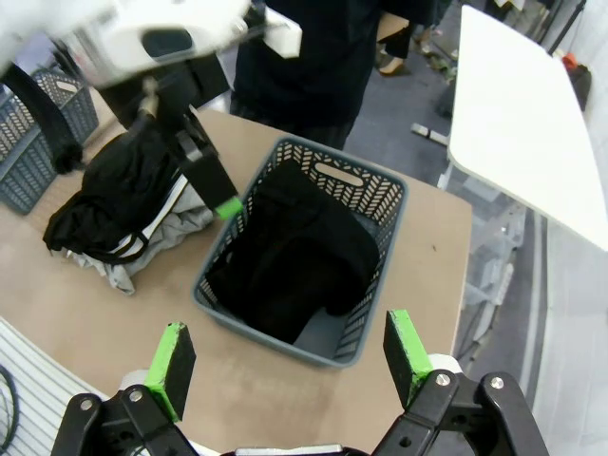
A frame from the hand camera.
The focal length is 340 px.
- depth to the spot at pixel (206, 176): 0.24 metres
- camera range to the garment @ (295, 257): 0.43 metres
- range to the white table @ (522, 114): 0.90 metres
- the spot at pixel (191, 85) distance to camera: 0.21 metres
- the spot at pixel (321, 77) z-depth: 0.71 metres
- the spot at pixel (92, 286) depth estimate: 0.51 metres
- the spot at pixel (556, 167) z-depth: 0.81 metres
